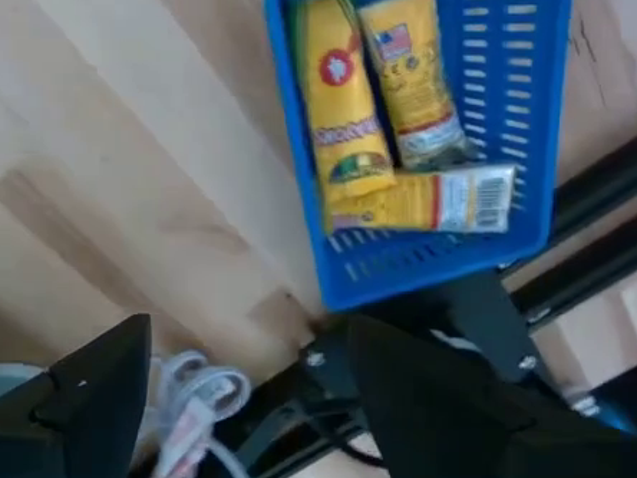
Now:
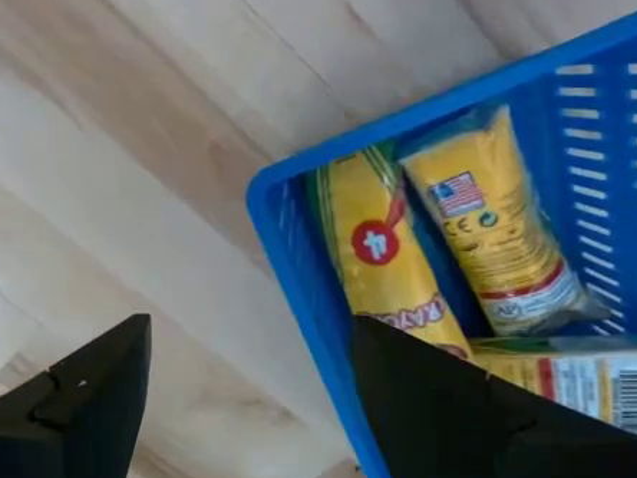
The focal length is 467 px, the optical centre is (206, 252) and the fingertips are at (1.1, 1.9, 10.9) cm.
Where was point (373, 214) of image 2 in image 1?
[337, 44]
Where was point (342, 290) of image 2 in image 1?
[305, 112]
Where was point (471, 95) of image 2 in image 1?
out of view
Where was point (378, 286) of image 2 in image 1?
[334, 103]
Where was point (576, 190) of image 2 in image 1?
[466, 59]
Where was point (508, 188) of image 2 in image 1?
[429, 38]
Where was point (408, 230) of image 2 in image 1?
[359, 60]
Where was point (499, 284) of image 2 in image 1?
[411, 121]
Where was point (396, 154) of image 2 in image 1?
[356, 3]
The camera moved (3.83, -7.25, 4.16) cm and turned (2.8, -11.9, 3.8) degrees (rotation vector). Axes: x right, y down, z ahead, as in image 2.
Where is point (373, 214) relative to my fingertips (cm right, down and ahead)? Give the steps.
Same point in image 1: (337, 44)
Lens distortion: small
With the camera's turn undone = (337, 44) rotated by (-2.8, 11.9, -3.8) degrees = (431, 43)
Disparity in y = 43 - 214 = -171 px
Pixels from centre = 43 - 252 = -209 px
Depth = (focal length · move down - pixels from centre · move ahead) / disparity = (467 · (-7.25) - (-209) · 4.16) / (-171) = (-3385.75 - (-869.44)) / (-171) = -2516.31 / (-171) = 14.7 cm
Right of the camera = (x - centre x) · depth / focal length = (373 - 206) · 14.7 / 467 = 5.3 cm
Down from the camera = (y - centre y) · depth / focal length = (214 - 252) · 14.7 / 467 = -1.2 cm
From the fingertips = (right, down, depth) - fingertips = (5.3, -1.2, 14.7) - (1.1, 1.9, 10.9) = (4.2, -3.1, 3.8) cm
Between the fingers? no
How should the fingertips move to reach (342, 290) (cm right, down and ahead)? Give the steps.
Same point in image 1: (305, 112)
Lens distortion: small
With the camera's turn undone = (305, 112) rotated by (-2.8, 11.9, -3.8) degrees = (401, 118)
Disparity in y = 118 - 290 = -172 px
Pixels from centre = 118 - 252 = -134 px
Depth = (focal length · move down - pixels from centre · move ahead) / disparity = (467 · (-7.25) - (-134) · 4.16) / (-172) = (-3385.75 - (-557.44)) / (-172) = -2828.31 / (-172) = 16.4 cm
Right of the camera = (x - centre x) · depth / focal length = (342 - 206) · 16.4 / 467 = 4.8 cm
Down from the camera = (y - centre y) · depth / focal length = (290 - 252) · 16.4 / 467 = 1.3 cm
From the fingertips = (right, down, depth) - fingertips = (4.8, 1.3, 16.4) - (1.1, 1.9, 10.9) = (3.7, -0.6, 5.5) cm
Between the fingers? no
